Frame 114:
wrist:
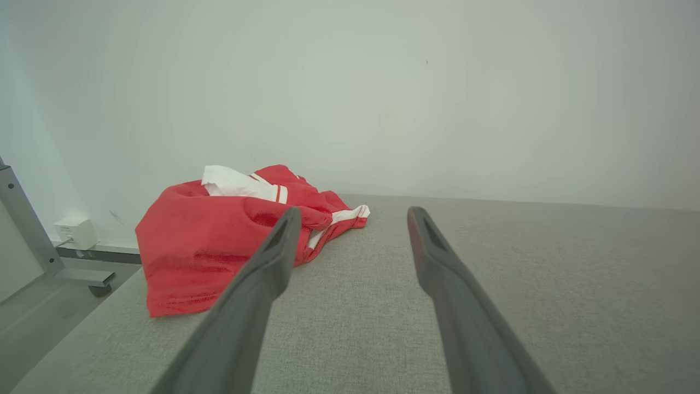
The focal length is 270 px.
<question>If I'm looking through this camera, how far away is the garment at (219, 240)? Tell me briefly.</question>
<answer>24.9 cm from the camera.</answer>
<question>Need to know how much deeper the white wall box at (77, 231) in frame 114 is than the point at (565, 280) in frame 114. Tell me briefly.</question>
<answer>Estimated 43.7 cm.</answer>
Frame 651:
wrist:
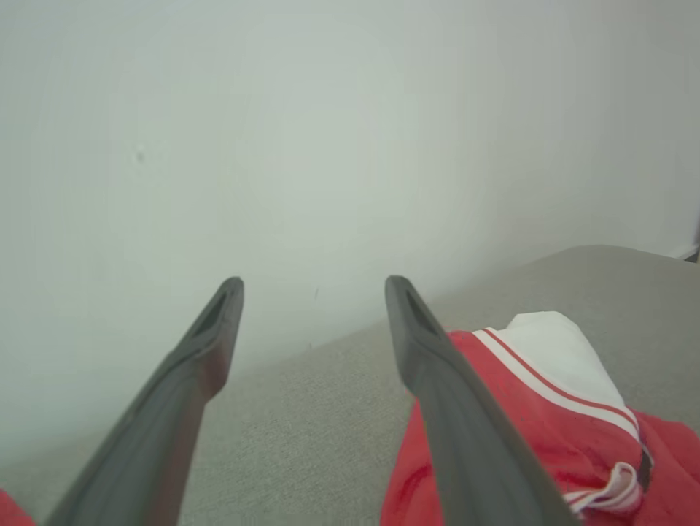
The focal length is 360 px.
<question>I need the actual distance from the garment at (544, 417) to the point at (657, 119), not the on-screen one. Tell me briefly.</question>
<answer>Roughly 94.7 cm.</answer>
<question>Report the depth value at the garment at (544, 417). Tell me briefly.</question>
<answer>Somewhere near 24.1 cm.</answer>
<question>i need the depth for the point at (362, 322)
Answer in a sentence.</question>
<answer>I'd say 59.4 cm.</answer>
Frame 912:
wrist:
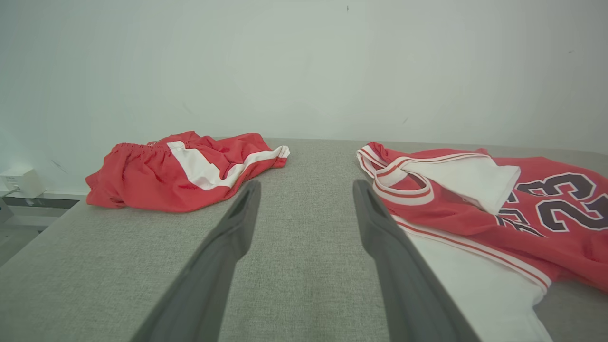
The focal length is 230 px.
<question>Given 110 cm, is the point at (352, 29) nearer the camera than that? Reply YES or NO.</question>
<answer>YES</answer>
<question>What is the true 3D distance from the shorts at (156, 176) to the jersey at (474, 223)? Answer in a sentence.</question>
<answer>I get 35.6 cm.</answer>
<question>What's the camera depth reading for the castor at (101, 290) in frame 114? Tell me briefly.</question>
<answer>Approximately 65.9 cm.</answer>
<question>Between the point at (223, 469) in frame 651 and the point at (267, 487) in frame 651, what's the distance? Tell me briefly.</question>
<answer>Approximately 4.1 cm.</answer>
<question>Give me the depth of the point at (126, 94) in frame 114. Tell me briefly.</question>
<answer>60.1 cm from the camera.</answer>
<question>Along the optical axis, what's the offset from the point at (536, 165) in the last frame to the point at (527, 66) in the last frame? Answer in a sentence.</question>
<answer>The point at (527, 66) in the last frame is farther by 22.7 cm.</answer>
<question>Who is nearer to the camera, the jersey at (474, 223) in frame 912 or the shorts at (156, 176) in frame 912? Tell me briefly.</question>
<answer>The jersey, by the look of it.</answer>
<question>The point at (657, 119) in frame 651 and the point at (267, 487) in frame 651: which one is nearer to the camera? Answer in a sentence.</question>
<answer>That's the point at (267, 487) in frame 651.</answer>
